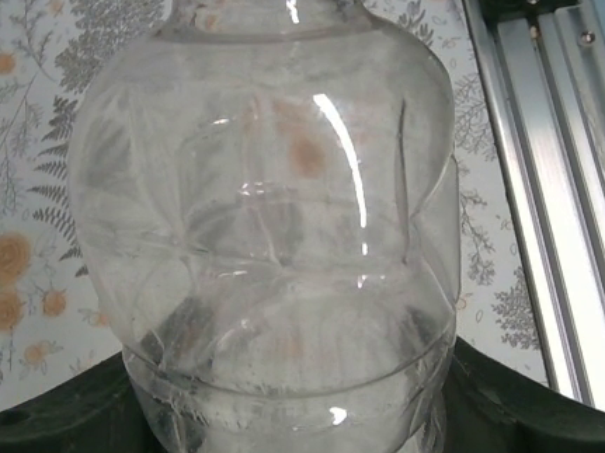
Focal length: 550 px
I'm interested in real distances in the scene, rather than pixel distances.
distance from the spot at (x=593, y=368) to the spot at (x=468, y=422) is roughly 30.1 cm
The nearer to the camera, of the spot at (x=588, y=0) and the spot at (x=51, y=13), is the spot at (x=588, y=0).
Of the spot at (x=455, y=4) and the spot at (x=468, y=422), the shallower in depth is the spot at (x=468, y=422).
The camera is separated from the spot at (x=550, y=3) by 40.7 cm.
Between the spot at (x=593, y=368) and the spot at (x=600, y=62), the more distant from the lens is the spot at (x=600, y=62).
